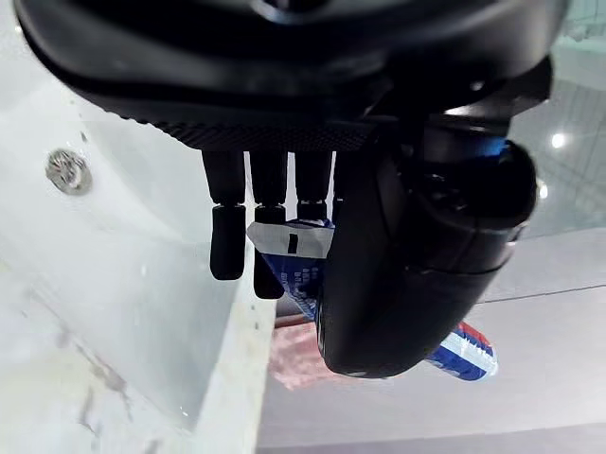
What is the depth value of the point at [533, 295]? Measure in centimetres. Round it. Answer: The camera is 76 centimetres from the point at [533, 295].
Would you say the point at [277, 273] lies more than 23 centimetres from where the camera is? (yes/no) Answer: No.
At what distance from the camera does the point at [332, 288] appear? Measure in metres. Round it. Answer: It's about 0.07 metres away.
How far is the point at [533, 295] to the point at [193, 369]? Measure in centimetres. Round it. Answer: roughly 82 centimetres
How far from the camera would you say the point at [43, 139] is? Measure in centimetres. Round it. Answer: It's about 33 centimetres away.
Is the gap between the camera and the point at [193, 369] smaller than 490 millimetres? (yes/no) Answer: Yes.
